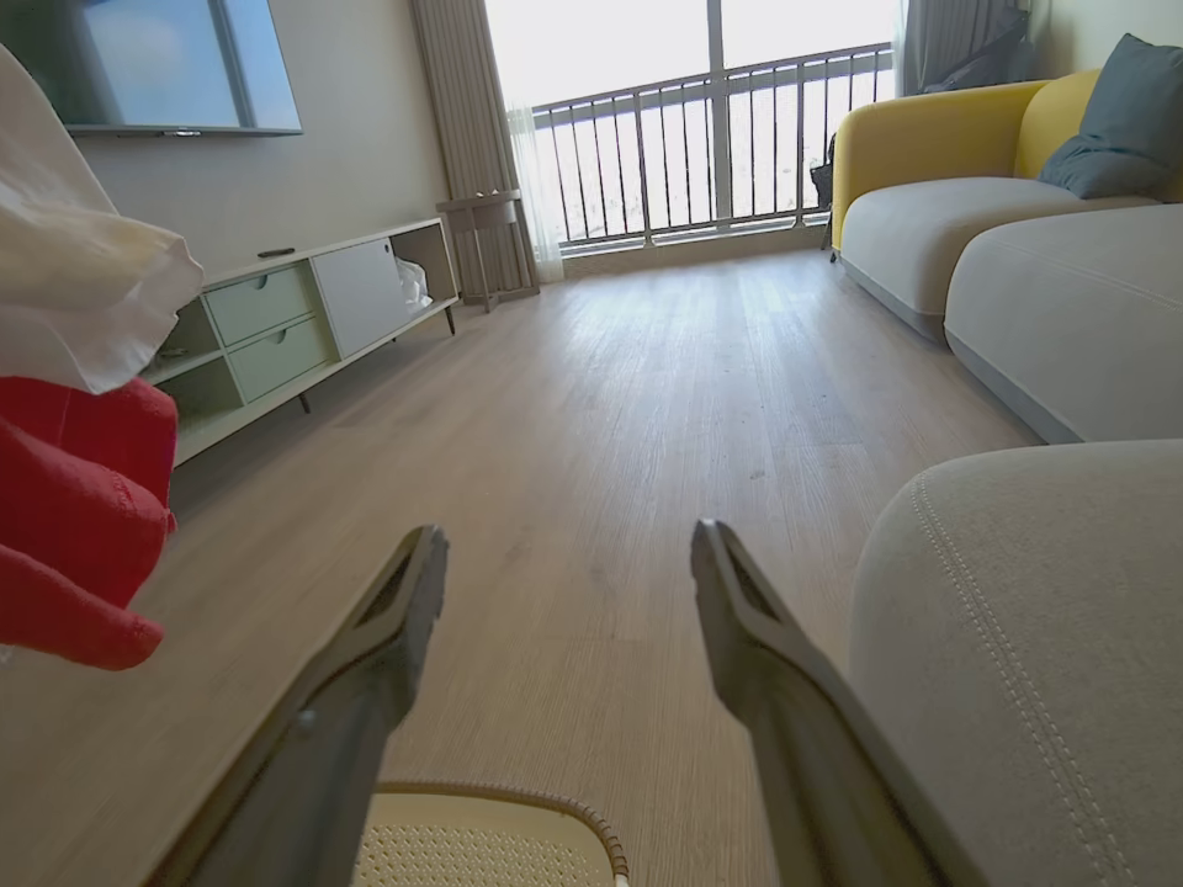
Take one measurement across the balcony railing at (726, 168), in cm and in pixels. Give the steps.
Actual span ≈ 75.5 cm
Endpoints: (710, 75), (736, 224)
Span in the image = sqrt((736 - 710)^2 + (224 - 75)^2) = 151 px
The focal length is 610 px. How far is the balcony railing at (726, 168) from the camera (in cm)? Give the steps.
Depth = focal length * actual span / span in the image = 610 * 75.5 / 151 = 305.0 cm
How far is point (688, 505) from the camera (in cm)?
110.7
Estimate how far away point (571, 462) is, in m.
1.350
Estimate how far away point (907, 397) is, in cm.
136.2
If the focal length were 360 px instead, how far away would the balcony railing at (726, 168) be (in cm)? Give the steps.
Depth = focal length * actual span / span in the image = 360 * 75.5 / 151 = 180.0 cm
